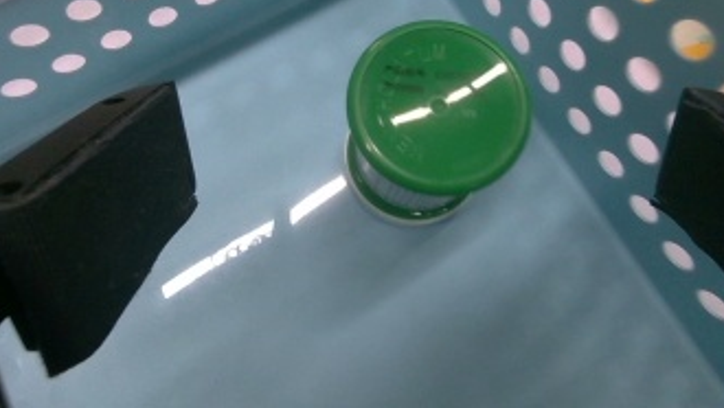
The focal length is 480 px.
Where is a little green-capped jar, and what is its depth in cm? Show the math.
Pixel: (433, 130)
Endpoints: (347, 120), (529, 120)
Apparent span = 529 − 347 = 182 px
Actual span ≈ 3.9 cm
Depth = focal length × actual span / apparent span = 480 × 3.9 / 182 = 10.3 cm
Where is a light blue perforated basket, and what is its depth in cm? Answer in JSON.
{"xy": [586, 102], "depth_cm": 13.1}
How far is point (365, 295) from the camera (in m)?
0.143
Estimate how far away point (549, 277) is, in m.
0.146
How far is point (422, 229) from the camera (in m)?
0.149
